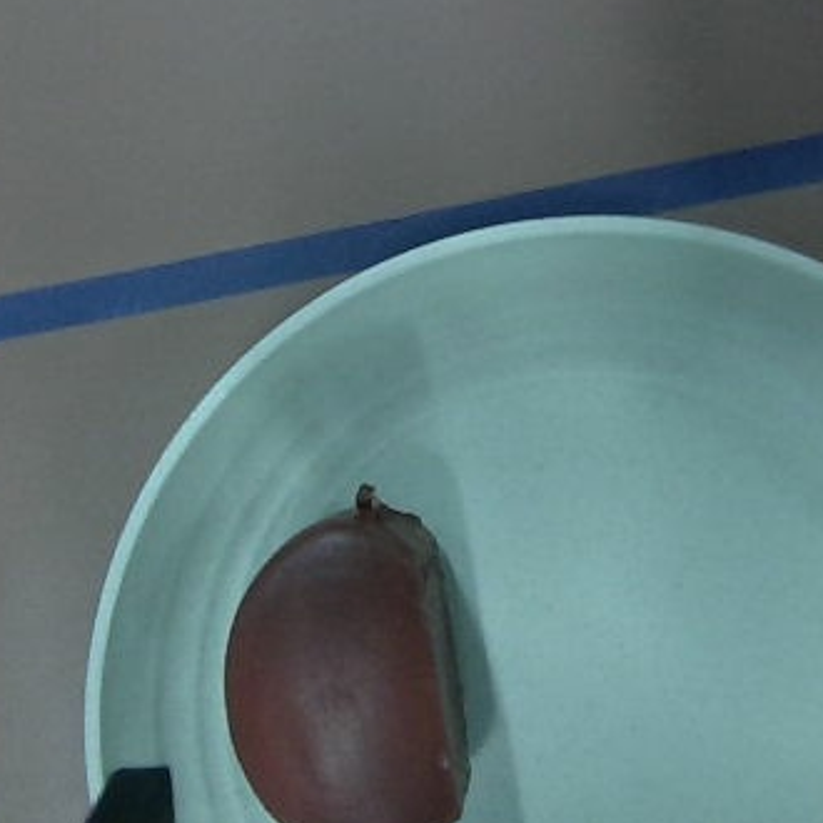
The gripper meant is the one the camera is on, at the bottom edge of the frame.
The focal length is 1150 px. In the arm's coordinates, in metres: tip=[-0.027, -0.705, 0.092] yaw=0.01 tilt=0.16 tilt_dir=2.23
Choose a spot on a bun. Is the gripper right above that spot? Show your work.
Bun: at (347, 682)
Spot straight below the gripper: (509, 665)
Error right in the image ≈ -0.029 m
Error up in the image ≈ 0.005 m
Image right, in the arm's axes = (cos(yaw), sin(yaw)) = (cos(0.01), sin(0.01)) = (1.000, 0.010)
Image up, in the arm's axes = (-sin(yaw), cos(yaw)) = (-0.010, 1.000)
Move = error right × image right + error up × image up = -0.029 × (1.000, 0.010) + 0.005 × (-0.010, 1.000) = (-0.029, 0.005) m
New position = tip + move = (-0.027, -0.705) + (-0.029, 0.005) = (-0.056, -0.700) m
Length of the move = √((-0.029)² + 0.005²) = 0.029 m
Lined up (within 0.02 m)? 0.029 ≥ 0.02, so no
